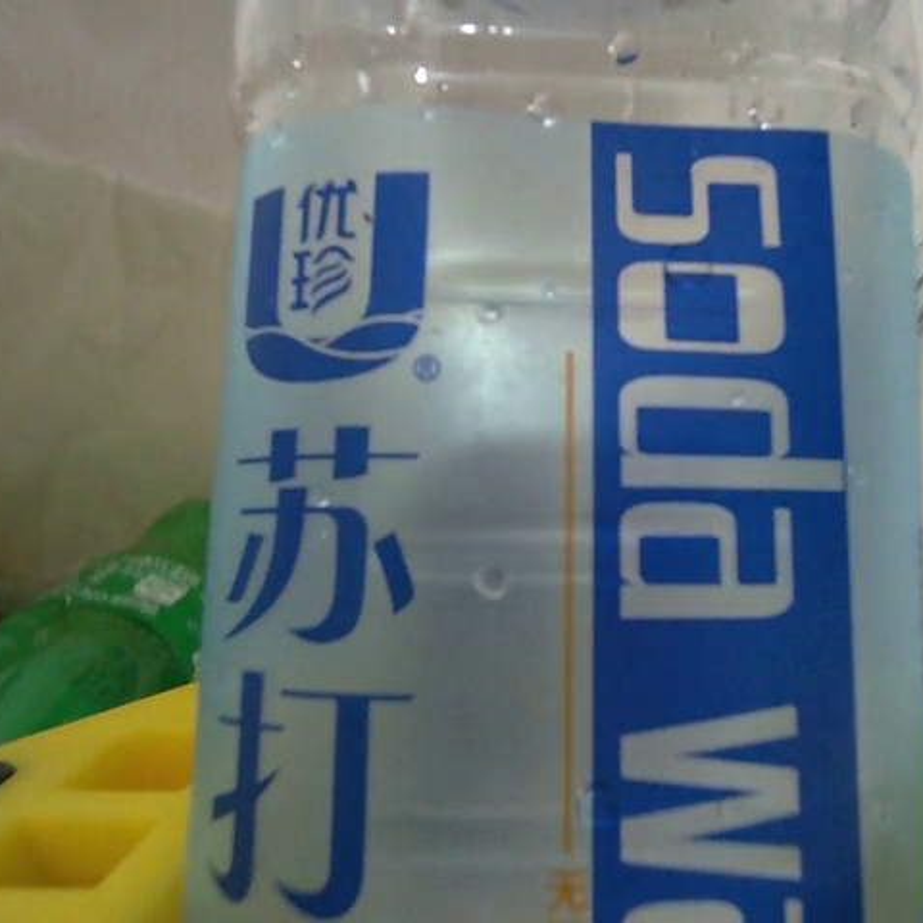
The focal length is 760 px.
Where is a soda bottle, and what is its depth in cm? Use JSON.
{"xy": [564, 635], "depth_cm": 5.5}
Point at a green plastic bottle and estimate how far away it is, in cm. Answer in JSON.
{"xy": [102, 643], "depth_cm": 18.5}
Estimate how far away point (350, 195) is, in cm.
6.0
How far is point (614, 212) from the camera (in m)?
0.061
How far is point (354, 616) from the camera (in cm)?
5.4
